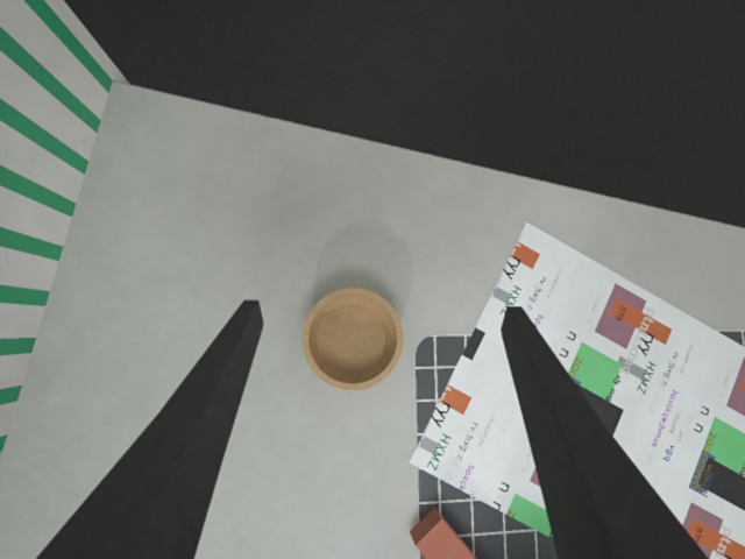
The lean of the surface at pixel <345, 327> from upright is 90°.
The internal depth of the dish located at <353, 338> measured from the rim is 2 cm.
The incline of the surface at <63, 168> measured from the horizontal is 90°.
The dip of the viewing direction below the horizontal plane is 80°.
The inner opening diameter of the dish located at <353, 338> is 6 cm.
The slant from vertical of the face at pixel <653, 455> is 90°.
